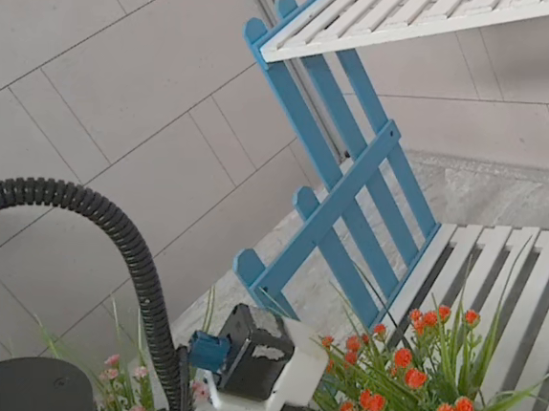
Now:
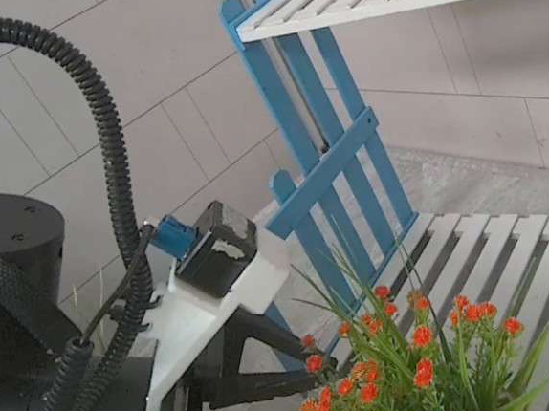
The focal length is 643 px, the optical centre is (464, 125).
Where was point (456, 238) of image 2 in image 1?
[479, 250]
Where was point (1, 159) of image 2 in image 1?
[35, 165]
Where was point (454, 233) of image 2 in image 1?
[477, 245]
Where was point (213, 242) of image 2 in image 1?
moved
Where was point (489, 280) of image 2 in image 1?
[511, 293]
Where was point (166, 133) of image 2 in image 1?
[194, 140]
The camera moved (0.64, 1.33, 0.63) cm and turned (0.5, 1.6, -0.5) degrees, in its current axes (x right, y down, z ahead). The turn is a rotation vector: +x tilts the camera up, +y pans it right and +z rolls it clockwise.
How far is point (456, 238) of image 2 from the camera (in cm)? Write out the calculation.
In image 1: (479, 250)
Lens distortion: small, but non-square pixels can throw off triangulation
Estimated depth ≈ 64.8 cm
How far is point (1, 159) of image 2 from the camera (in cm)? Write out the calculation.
In image 1: (35, 165)
Lens distortion: small
Corrected for the turn = (35, 165) rotated by (-0.5, -1.6, 0.5) degrees = (8, 168)
Disparity in y = 168 − 159 = 9 px, too small to triangulate
Estimated depth ≈ 73.1 cm
